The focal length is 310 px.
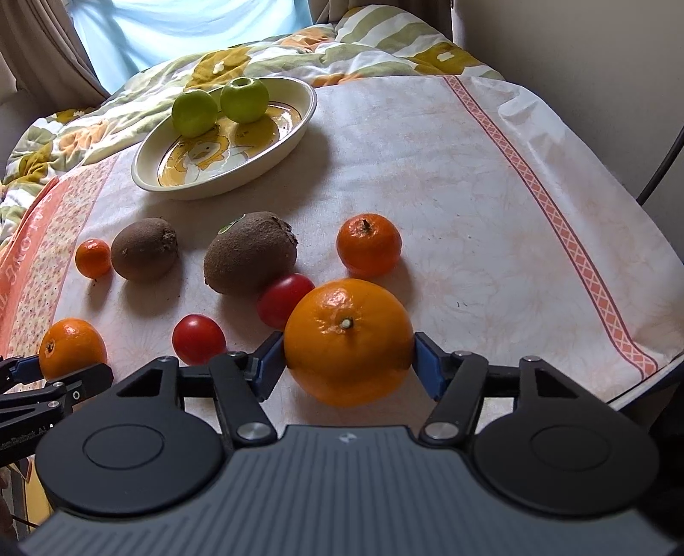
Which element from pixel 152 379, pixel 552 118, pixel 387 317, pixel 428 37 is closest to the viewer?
pixel 152 379

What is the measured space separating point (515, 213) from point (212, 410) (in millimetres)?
243

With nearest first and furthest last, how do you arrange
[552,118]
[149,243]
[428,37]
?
[149,243] < [552,118] < [428,37]

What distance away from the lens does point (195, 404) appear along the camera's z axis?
0.153m

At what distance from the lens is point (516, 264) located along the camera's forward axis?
0.631 feet

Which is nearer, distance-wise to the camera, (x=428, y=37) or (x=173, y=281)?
(x=173, y=281)

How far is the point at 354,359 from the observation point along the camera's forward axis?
0.370ft

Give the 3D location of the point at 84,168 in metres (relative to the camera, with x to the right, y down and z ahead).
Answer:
(-0.409, -0.147, 0.357)

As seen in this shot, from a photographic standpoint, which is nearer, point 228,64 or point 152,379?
point 152,379

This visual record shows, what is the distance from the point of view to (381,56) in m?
0.720

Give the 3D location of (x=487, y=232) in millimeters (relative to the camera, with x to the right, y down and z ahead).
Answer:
(99, -21, 209)

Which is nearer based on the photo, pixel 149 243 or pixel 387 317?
pixel 387 317

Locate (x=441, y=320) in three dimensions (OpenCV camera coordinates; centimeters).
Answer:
(5.6, 3.3, 17.8)

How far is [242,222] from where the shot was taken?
18.2 cm

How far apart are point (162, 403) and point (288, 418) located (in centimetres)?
10.9

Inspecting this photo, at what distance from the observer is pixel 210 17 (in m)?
1.070

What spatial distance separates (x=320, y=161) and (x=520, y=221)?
0.173m

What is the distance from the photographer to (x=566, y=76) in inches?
23.59

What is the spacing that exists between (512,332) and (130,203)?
0.364 metres

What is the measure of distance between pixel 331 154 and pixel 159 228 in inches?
6.27

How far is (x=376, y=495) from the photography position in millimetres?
40

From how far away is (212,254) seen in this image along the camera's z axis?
0.600 feet

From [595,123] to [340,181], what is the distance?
0.764m
